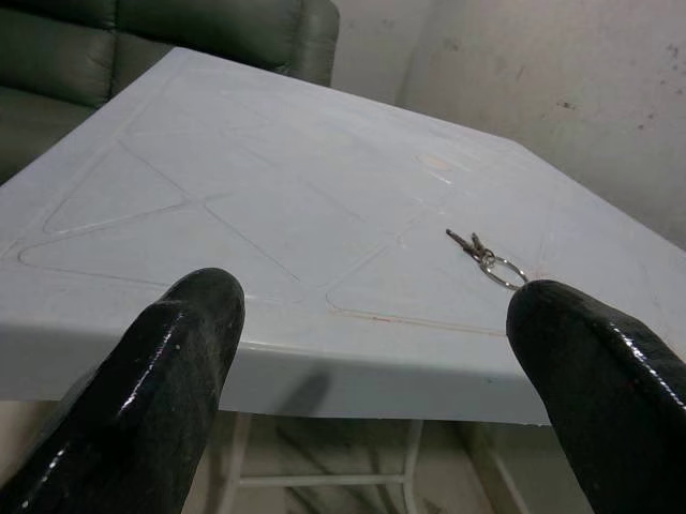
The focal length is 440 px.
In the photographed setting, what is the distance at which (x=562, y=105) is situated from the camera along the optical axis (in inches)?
41.81

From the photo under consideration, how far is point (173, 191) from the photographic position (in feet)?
0.967

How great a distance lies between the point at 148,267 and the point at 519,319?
17.7 centimetres

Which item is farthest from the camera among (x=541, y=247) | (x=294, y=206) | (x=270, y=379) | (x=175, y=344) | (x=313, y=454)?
(x=313, y=454)

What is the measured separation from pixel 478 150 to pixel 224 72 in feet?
1.567

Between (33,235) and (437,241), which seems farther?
(437,241)

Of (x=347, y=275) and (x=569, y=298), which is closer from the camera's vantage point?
(x=569, y=298)

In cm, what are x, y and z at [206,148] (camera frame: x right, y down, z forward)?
(-13.1, -9.8, 39.6)

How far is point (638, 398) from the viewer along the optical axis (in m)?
0.064

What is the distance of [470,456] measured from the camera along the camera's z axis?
1149mm

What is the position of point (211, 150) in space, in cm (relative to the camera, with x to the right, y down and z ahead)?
(-12.5, -9.6, 39.4)

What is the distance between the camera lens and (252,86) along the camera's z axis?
2.312 feet

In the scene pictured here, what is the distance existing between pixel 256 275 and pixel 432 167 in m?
0.418

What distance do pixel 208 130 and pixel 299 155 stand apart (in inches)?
3.83

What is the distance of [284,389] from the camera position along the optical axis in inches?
7.55

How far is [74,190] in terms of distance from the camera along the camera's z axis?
25.2 cm

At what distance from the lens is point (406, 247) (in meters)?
0.332

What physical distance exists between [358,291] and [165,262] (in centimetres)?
10.6

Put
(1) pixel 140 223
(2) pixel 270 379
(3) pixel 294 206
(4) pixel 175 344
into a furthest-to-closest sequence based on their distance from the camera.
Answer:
(3) pixel 294 206 → (1) pixel 140 223 → (2) pixel 270 379 → (4) pixel 175 344

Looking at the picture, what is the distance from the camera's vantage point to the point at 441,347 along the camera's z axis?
22.8 cm

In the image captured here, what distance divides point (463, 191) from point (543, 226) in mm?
103

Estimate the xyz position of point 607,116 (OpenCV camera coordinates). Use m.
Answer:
(0.567, -0.306, 0.945)

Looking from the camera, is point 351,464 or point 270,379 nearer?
point 270,379
